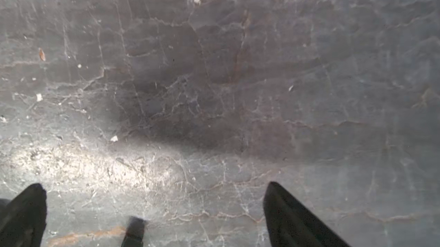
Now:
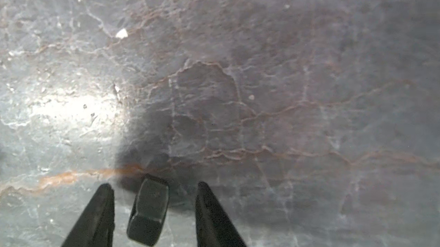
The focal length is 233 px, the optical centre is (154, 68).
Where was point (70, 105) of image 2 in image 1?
[77, 184]
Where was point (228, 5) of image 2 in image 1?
[177, 124]
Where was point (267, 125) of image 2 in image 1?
[204, 197]
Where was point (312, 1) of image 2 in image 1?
[222, 123]
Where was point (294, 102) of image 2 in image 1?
[219, 182]
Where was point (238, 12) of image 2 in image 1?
[183, 128]
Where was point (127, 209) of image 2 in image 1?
out of view
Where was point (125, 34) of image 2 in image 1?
[116, 139]
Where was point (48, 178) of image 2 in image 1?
[55, 239]
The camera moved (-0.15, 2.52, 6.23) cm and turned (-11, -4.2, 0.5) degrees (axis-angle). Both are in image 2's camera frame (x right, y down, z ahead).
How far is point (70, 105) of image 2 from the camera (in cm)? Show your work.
Same point in image 1: (77, 184)
Lens distortion: small, but non-square pixels can throw off triangulation
Depth by eye ≈ 9.9 cm
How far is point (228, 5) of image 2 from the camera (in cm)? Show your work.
Same point in image 1: (177, 124)
Lens distortion: small
With the camera's turn undone = (177, 124) rotated by (11, 4.2, -0.5) degrees = (194, 78)
Parallax in y = 78 - 5 = 73 px
Pixels from centre = 78 - 68 = 10 px
Depth = (focal length * move down - pixels from centre * move ahead) / parallax = (233 * 2.52 - 10 * 6.23) / 73 = (587.16 - 62.3) / 73 = 524.86 / 73 = 7.2 cm
